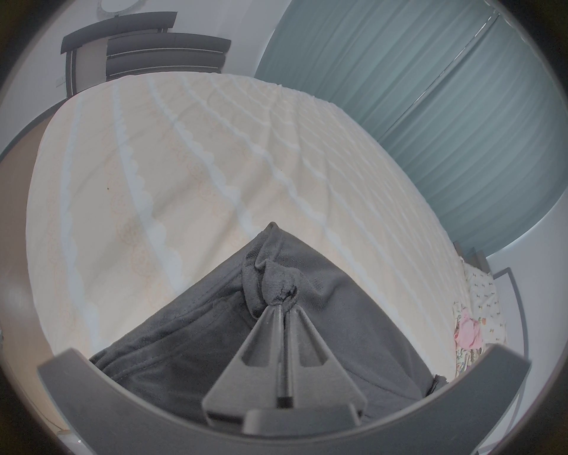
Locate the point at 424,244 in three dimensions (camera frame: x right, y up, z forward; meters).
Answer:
(0.436, -0.052, 0.368)

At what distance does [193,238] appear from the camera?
11.4cm

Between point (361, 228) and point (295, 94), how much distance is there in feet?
2.061

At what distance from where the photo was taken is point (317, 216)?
0.191 m

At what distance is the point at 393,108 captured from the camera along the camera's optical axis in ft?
2.952

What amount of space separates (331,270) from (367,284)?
0.273 ft

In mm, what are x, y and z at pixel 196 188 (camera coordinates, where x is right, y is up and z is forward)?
(-83, 37, 135)

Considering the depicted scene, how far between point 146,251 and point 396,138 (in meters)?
1.618

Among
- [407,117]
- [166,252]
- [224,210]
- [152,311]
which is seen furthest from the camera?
[407,117]

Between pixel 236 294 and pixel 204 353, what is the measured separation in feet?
0.150

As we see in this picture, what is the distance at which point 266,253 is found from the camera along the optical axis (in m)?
0.123

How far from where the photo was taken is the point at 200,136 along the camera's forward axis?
0.172 meters

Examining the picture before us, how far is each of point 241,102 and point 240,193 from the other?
279mm

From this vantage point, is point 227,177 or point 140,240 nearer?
point 140,240

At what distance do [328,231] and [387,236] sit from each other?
0.535 feet

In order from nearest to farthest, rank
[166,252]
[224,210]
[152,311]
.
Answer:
[152,311], [166,252], [224,210]

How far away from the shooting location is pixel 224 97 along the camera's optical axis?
0.266 metres

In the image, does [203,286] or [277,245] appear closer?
[203,286]

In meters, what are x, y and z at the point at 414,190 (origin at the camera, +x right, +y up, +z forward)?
(0.752, 0.211, 0.704)

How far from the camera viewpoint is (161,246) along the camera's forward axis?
0.098m

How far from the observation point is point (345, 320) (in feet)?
0.399

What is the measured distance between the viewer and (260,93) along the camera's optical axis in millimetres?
357

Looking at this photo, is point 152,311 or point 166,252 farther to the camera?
point 166,252
